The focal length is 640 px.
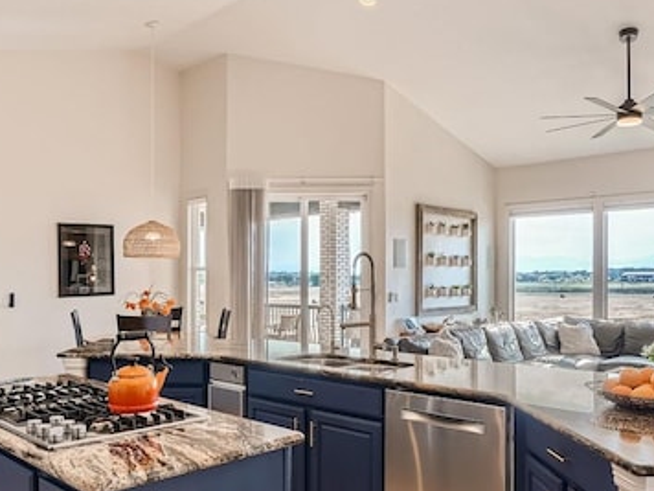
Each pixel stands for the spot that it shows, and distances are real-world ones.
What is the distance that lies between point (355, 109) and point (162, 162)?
90.2 inches

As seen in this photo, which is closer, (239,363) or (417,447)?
(417,447)

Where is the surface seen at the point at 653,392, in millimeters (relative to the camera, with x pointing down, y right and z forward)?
(502, 1101, 2210)

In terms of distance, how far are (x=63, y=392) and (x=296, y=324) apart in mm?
4737

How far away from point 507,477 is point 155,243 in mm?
3625

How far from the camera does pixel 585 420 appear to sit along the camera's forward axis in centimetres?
217

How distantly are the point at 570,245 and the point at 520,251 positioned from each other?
658mm

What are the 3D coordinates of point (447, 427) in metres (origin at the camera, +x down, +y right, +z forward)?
(0.77, 0.51, 2.70)

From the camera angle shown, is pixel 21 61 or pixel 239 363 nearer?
pixel 239 363

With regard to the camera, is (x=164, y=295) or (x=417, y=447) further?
(x=164, y=295)

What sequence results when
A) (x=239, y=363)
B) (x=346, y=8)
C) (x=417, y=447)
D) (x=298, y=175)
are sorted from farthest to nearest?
1. (x=298, y=175)
2. (x=346, y=8)
3. (x=239, y=363)
4. (x=417, y=447)

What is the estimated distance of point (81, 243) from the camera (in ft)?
22.1

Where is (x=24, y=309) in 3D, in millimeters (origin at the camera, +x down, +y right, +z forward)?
(651, -3044, 6305)

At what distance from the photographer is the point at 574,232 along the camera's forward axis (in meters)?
8.56

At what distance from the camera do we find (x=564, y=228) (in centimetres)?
862

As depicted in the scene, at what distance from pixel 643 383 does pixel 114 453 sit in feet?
5.86

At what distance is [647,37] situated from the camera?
5445mm

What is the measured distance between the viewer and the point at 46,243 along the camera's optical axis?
6.49 meters

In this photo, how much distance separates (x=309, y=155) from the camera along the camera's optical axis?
700 centimetres

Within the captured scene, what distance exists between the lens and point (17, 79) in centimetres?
640

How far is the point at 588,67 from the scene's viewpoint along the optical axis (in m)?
6.03

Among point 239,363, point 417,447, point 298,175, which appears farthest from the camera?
point 298,175

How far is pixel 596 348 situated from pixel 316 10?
478 centimetres
